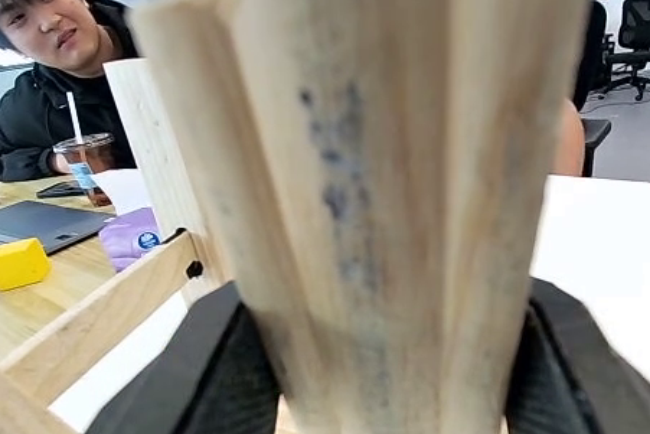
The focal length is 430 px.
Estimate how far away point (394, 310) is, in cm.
6.4
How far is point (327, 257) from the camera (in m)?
0.061
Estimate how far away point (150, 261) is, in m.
0.214
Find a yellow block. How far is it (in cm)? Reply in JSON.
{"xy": [16, 264], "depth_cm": 47.6}
